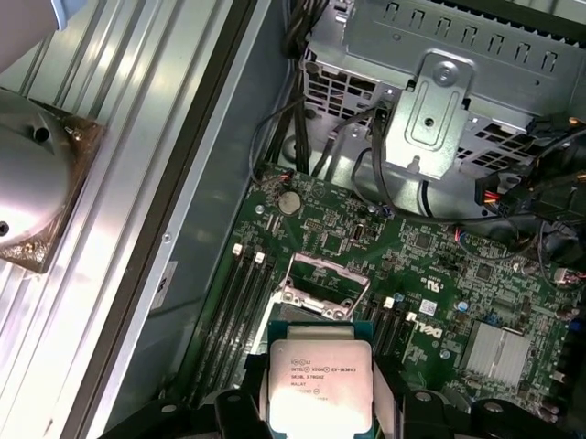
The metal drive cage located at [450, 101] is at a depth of 24.6 centimetres.
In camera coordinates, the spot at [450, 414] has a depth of 10.1 centimetres.
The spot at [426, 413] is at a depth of 9.6 centimetres.
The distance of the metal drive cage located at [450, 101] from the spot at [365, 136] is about 10.3 centimetres.
